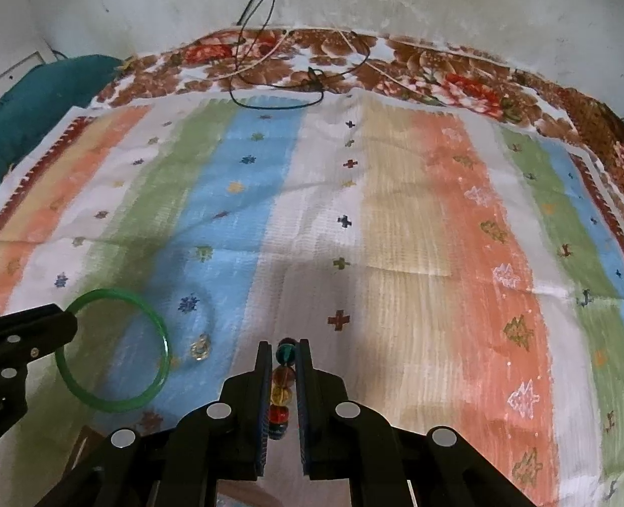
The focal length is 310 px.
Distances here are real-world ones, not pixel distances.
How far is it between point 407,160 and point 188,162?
0.318 metres

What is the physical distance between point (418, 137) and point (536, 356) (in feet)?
1.212

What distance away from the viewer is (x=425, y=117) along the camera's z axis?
1.679 feet

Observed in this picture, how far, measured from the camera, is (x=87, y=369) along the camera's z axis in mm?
220

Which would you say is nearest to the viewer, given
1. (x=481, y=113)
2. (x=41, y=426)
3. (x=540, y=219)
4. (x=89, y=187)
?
(x=41, y=426)

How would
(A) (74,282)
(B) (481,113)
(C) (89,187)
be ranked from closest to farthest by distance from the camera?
1. (A) (74,282)
2. (C) (89,187)
3. (B) (481,113)

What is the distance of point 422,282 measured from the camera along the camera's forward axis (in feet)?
0.939

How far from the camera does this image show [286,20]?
678mm

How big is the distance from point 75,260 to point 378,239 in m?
0.362

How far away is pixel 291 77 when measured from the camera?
608 millimetres

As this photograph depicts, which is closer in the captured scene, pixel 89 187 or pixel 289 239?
pixel 289 239

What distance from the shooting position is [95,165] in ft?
1.428

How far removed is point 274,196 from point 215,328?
0.173m

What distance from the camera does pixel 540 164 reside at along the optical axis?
45.2 cm

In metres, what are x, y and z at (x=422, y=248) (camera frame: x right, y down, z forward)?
(0.117, -0.007, 0.313)

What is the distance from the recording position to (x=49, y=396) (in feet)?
0.632

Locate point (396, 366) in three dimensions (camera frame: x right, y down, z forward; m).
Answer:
(0.070, 0.091, 0.236)

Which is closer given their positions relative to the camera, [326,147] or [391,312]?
[391,312]

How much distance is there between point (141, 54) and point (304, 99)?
65.3 cm

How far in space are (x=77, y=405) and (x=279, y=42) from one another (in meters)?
0.869

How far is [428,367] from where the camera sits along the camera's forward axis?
0.235m

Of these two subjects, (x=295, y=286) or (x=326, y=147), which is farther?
(x=326, y=147)

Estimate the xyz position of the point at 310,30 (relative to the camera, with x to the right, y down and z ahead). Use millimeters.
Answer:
(10, -601, 676)
